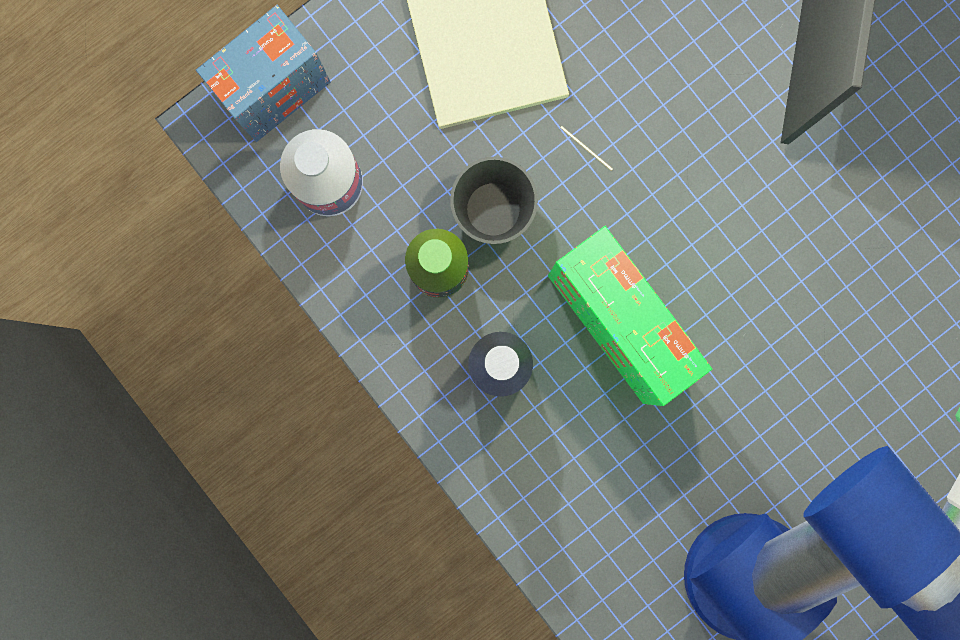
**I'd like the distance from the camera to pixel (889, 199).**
190 cm

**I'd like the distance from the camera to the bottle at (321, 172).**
171 cm

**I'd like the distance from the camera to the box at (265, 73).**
173 cm

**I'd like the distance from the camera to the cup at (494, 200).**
190 cm

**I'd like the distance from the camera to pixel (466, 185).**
185 cm

